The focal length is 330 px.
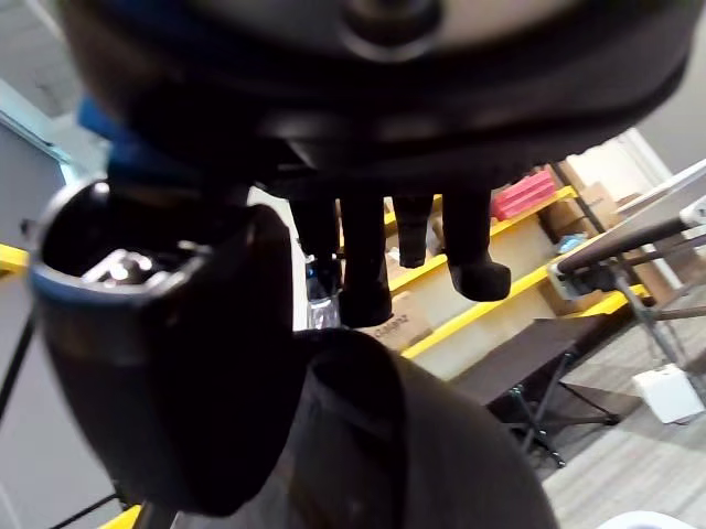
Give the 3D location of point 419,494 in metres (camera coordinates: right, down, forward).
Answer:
(0.012, 0.046, 0.069)

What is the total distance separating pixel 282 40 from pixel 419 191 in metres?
0.042

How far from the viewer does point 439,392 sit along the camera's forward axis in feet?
0.275

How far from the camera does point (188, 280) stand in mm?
52

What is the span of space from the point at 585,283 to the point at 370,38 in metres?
1.759

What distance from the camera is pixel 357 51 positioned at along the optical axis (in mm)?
45

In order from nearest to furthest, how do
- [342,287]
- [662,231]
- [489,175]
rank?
[489,175], [342,287], [662,231]

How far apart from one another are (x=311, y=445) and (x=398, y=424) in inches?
0.75

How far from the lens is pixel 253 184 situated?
0.063 meters

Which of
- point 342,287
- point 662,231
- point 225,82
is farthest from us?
point 662,231

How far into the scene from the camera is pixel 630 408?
147.6cm

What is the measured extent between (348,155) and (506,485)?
0.275ft

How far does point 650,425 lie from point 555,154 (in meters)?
1.770

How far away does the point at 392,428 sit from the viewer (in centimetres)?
7.3

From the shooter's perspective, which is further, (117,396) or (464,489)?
(464,489)

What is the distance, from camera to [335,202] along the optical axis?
4.14 inches

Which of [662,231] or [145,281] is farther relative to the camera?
[662,231]

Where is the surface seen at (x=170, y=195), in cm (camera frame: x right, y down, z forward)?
(-3.4, -1.4, 6.0)

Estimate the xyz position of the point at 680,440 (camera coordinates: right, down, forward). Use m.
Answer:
(1.108, 0.586, 1.145)

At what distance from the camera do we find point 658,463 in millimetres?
1113

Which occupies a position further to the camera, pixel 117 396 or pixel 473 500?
pixel 473 500

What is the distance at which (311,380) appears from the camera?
7.3 centimetres
